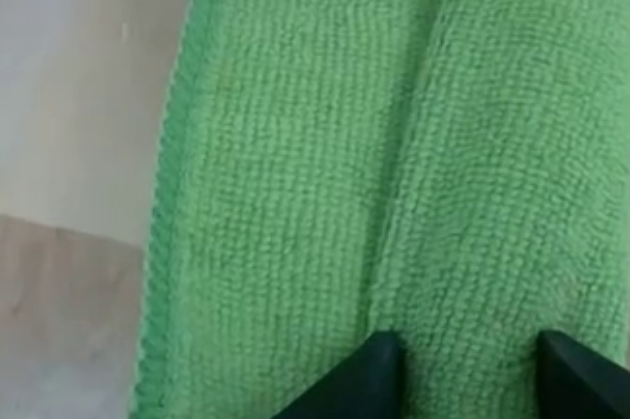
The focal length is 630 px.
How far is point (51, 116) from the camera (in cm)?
10.9
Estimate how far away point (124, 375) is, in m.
0.099
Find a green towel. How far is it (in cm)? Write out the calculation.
Position in the image: (399, 141)
Endpoints: (155, 201), (629, 259)
Span in pixels = √((629 − 155)² + (259 − 201)²) = 478 px
Physical span ≈ 8.1 cm
Depth = focal length × physical span / span in pixels = 630 × 8.1 / 478 = 10.7 cm
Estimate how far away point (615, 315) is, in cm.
10.5
